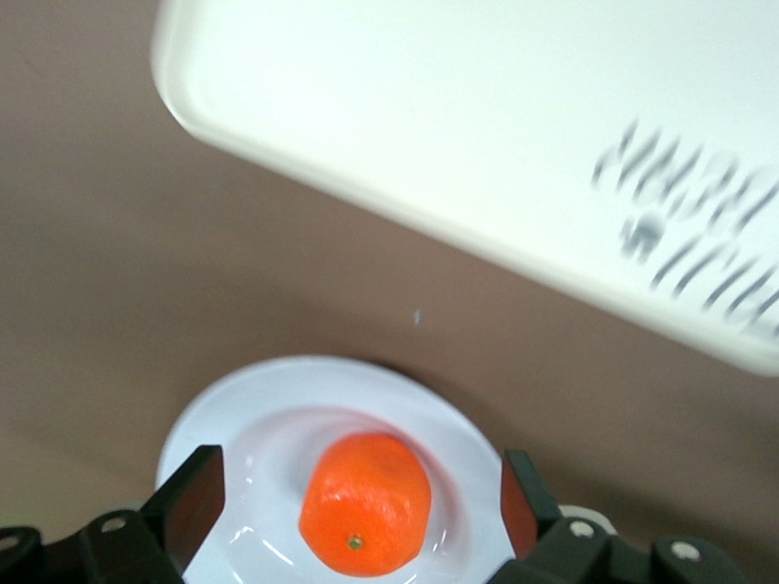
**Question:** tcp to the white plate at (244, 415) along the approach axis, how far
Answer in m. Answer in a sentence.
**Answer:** Projected onto the approach axis, the distance from the fingertips to the white plate comes to 0.112 meters.

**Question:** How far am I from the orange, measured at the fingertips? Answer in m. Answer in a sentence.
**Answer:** From the end effector fingertips to the orange it is 0.093 meters.

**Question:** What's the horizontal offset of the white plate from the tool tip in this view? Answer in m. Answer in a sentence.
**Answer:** The lateral offset of the white plate from the gripper fingertips is 0.078 meters left.

